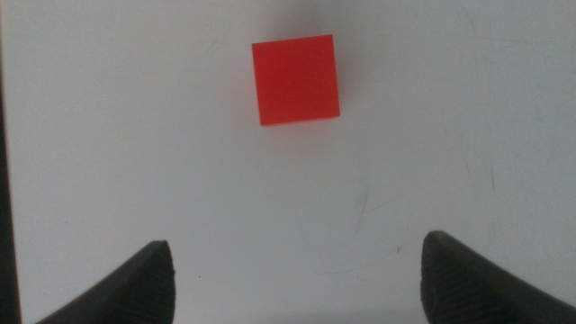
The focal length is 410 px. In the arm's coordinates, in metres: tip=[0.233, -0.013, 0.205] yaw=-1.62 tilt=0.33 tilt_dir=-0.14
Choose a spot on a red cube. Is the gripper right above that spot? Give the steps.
Red cube: pixel (296, 79)
Spot straight below the gripper: (287, 197)
Error right in the picture ~ 0.006 m
Error up in the picture ~ 0.076 m
Picture right, in the arm's axes = (cos(yaw), sin(yaw)) = (cos(-1.62), sin(-1.62)) = (-0.049, -0.999)
Picture up, in the arm's axes = (-sin(yaw), cos(yaw)) = (0.999, -0.049)
Move = error right * picture right + error up * picture up = 0.006 * (-0.049, -0.999) + 0.076 * (0.999, -0.049) = (0.076, -0.010) m
New position = tip + move = (0.233, -0.013) + (0.076, -0.010) = (0.309, -0.023) m
Length of the move = sqrt(0.076**2 + (-0.010)**2) = 0.077 m
Lined up (within 0.02 m)? 0.077 >= 0.02, so no
